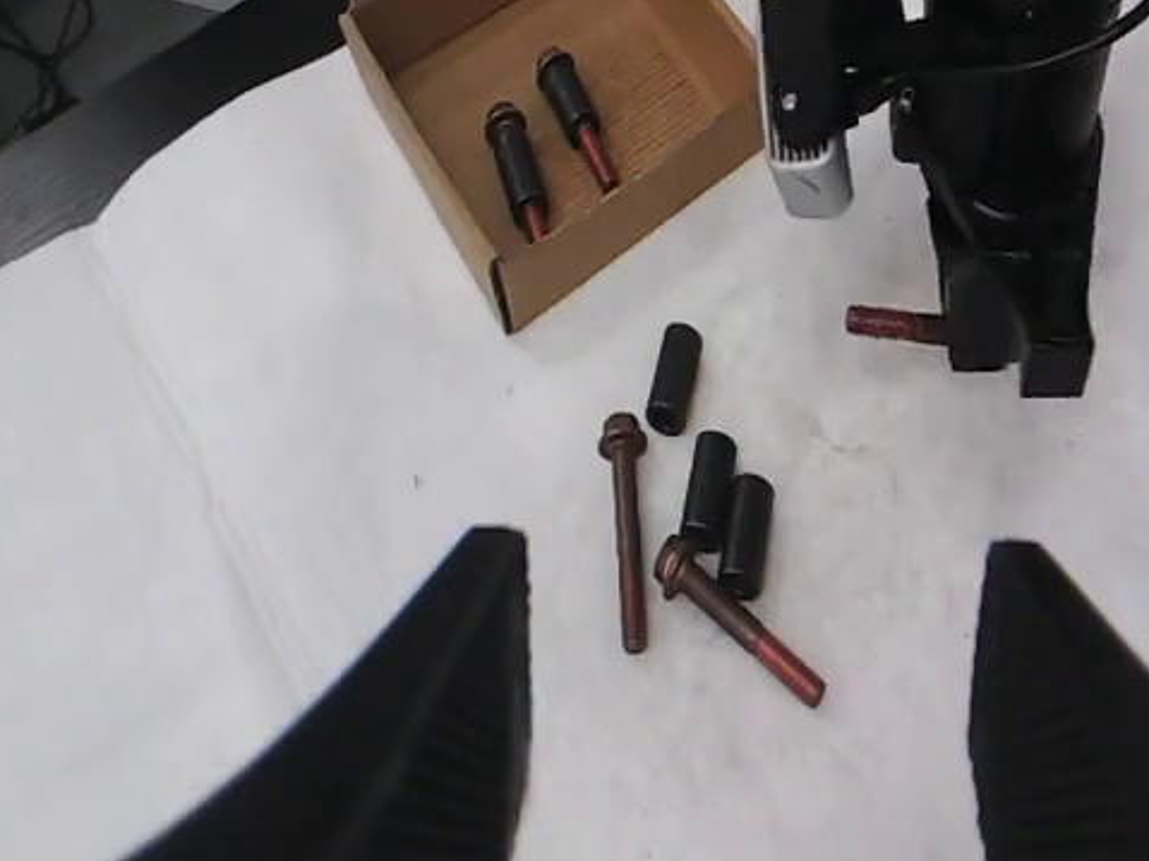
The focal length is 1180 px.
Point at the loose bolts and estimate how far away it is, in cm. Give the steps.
Position in the image: (627, 533)
Endpoints: (622, 413), (622, 646)
Size in pixels = 646 − 413 = 233 px
Real size ≈ 8.0 cm
Distance from the camera = focal length × real size ÷ size in pixels = 1180 × 8.0 ÷ 233 = 40.5 cm
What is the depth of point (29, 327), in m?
0.462
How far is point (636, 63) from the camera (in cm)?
53.1
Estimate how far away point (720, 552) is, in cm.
38.7
